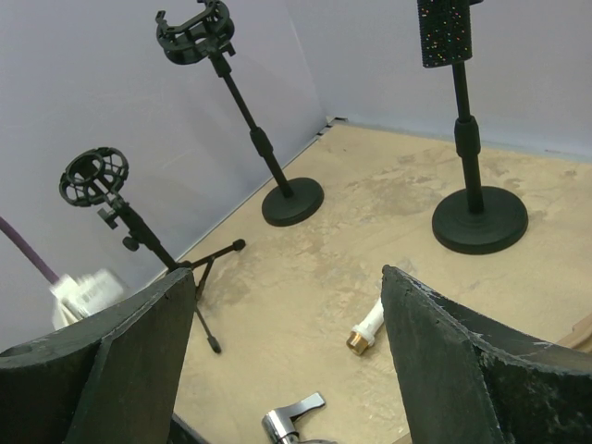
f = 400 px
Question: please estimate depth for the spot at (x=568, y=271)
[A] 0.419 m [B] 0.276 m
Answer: A

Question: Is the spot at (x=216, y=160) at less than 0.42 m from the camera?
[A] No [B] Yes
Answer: A

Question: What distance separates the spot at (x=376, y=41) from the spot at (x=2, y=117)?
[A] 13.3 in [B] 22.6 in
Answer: B

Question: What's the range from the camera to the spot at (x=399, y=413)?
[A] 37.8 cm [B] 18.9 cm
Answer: A

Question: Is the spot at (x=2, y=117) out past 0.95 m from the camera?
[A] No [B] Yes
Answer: A

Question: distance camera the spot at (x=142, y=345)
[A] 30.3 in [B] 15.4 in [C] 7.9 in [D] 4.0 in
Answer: D

